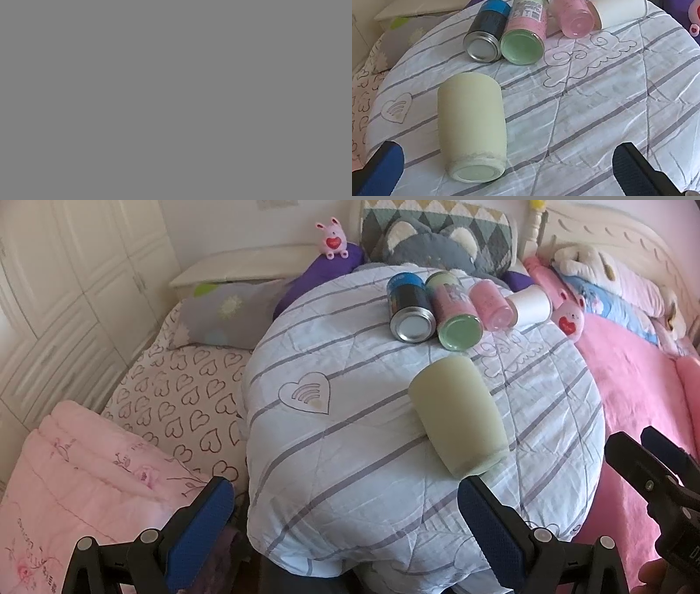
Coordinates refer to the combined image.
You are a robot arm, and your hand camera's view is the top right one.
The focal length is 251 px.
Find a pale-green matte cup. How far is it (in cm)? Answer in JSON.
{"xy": [471, 126], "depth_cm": 23.5}
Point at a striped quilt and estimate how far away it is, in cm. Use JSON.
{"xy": [613, 120], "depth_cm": 26.1}
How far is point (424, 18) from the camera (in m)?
1.334
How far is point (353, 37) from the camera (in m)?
1.800
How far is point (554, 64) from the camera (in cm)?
36.5
